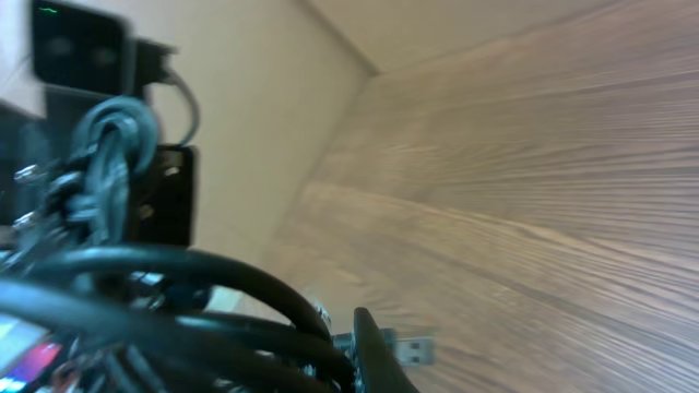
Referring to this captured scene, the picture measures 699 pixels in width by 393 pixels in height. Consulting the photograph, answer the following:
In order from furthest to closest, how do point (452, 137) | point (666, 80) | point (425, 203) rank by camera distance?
1. point (452, 137)
2. point (425, 203)
3. point (666, 80)

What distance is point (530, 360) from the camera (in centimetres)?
35.4

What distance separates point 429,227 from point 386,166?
232mm

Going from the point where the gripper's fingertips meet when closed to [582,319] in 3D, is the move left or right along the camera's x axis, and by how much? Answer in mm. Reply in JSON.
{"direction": "right", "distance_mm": 228}

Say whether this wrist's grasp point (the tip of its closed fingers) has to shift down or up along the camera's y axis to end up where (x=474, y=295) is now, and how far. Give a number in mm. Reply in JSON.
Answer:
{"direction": "down", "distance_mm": 90}

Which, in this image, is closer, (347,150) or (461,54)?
(461,54)

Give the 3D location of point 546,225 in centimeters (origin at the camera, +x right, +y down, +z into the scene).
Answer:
(23.7, 3.6, 41.7)

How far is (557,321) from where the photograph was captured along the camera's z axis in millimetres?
355

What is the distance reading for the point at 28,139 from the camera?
0.162 metres

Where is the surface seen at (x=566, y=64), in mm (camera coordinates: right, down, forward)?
(330, -195, 528)

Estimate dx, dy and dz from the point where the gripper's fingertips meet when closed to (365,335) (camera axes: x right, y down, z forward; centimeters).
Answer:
(0.4, -0.5, -2.0)

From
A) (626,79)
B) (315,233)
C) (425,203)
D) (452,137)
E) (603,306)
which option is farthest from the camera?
(315,233)

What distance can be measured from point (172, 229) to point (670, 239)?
0.415 metres

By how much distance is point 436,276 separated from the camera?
501 mm

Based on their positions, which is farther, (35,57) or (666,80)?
(666,80)

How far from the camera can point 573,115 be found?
47.1 centimetres

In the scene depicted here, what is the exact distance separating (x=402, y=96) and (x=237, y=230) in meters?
0.559

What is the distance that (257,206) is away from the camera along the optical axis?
986 mm

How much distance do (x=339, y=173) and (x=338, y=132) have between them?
20.0cm

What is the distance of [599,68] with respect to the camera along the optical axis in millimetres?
481

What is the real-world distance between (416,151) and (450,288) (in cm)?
31.2

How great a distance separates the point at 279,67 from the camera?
98.1 cm

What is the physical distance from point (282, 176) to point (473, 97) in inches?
22.29

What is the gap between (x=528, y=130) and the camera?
516 mm

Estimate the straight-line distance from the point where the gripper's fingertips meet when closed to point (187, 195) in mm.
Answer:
160

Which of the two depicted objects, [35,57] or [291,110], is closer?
[35,57]

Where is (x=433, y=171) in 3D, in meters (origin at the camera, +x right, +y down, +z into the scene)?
(0.153, -0.040, 0.630)
